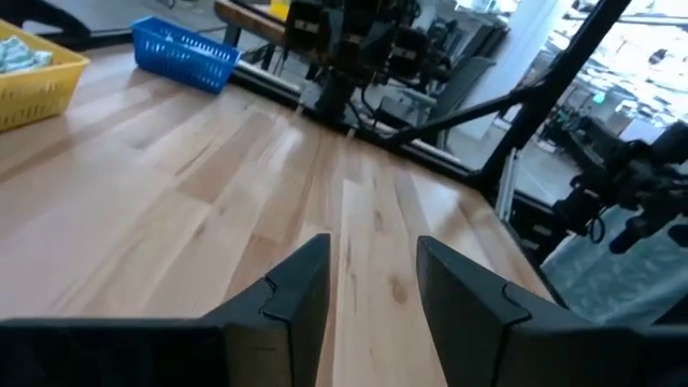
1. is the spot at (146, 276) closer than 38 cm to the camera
yes
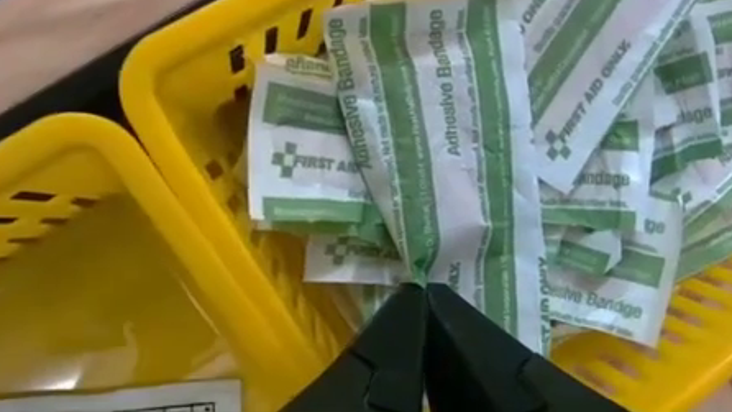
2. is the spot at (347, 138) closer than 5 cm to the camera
no
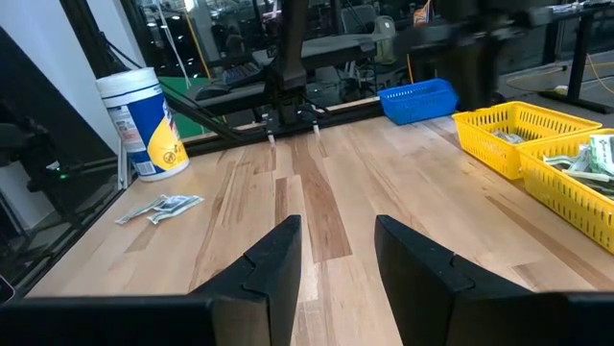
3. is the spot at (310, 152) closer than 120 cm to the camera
yes
